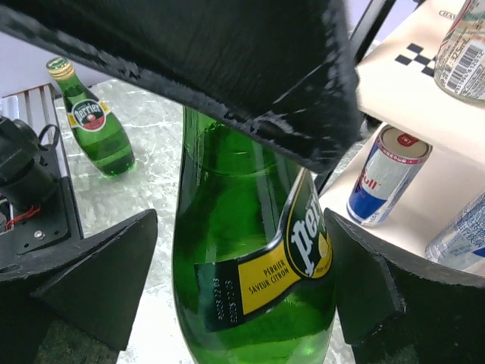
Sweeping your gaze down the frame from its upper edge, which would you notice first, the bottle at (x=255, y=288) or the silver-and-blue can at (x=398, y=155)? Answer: the silver-and-blue can
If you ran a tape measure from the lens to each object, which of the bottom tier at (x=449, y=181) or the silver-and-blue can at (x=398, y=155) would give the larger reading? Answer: the bottom tier
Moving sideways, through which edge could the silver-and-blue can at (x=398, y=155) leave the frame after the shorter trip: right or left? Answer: right
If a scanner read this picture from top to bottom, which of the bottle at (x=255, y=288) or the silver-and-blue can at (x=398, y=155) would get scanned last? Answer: the bottle
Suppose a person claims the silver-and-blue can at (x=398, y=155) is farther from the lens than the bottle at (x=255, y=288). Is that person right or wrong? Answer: right
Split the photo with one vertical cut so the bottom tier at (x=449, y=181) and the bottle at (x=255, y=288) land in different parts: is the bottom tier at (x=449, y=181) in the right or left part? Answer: right
